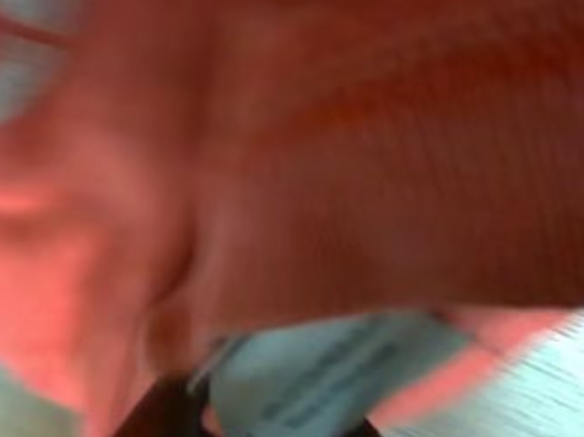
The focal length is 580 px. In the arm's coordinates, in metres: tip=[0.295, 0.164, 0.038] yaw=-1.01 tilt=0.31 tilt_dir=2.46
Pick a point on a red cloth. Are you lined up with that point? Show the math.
Red cloth: at (149, 108)
Going straight down, the gripper lands at: (317, 195)
Error right in the image ≈ -0.047 m
Error up in the image ≈ 0.018 m
Image right, in the arm's axes = (cos(yaw), sin(yaw)) = (cos(-1.01), sin(-1.01)) = (0.532, -0.847)
Image up, in the arm's axes = (-sin(yaw), cos(yaw)) = (0.847, 0.532)
Move = error right × image right + error up × image up = -0.047 × (0.532, -0.847) + 0.018 × (0.847, 0.532) = (-0.010, 0.049) m
Target = tip + move = (0.295, 0.164) + (-0.010, 0.049) = (0.285, 0.213) m
Length of the move = √((-0.010)² + 0.049²) = 0.050 m
Lined up (within 0.02 m)? 0.050 ≥ 0.02, so no
